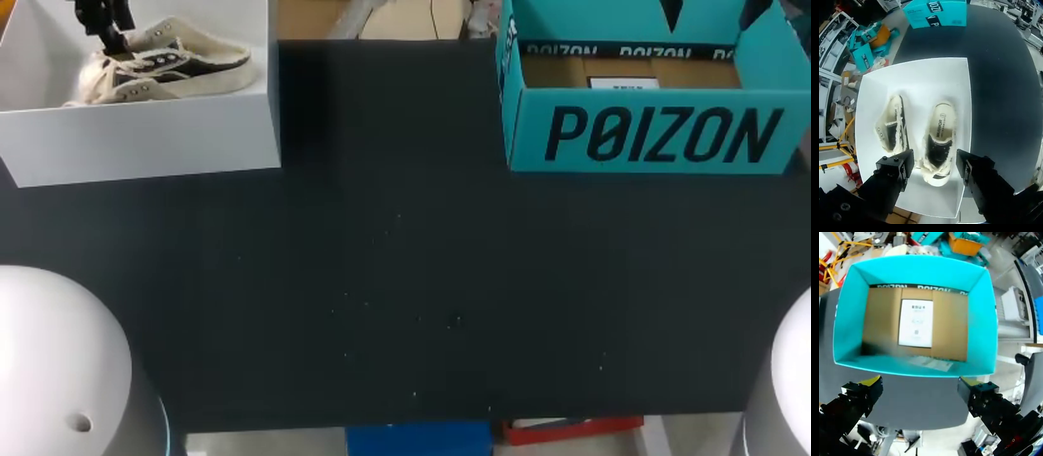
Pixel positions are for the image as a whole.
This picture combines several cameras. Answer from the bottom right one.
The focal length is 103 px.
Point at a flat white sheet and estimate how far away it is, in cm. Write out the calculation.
Pixel: (916, 323)
Opposite edges: (915, 346), (917, 299)
Size in the image = √((917 - 915)² + (346 - 299)²) = 47 px
Real size ≈ 16.4 cm
Distance from the camera = focal length × real size / size in the image = 103 × 16.4 / 47 = 35.9 cm
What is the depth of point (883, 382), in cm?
34.8
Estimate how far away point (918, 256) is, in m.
0.192
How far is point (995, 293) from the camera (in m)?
0.341
